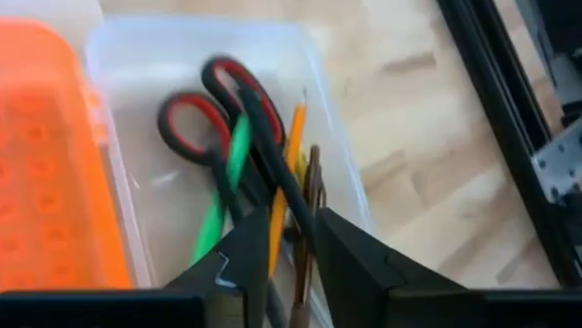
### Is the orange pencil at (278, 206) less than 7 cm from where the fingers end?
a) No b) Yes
a)

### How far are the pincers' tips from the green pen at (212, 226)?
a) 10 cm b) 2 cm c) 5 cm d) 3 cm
a)

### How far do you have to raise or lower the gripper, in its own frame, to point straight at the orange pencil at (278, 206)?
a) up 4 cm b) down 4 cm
b)

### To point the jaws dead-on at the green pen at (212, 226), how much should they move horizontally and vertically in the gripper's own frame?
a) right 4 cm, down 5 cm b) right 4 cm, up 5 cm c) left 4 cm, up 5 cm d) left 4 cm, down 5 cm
d)

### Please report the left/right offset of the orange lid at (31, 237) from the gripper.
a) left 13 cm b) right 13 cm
a)

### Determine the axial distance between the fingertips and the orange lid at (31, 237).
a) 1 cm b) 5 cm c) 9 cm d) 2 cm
b)

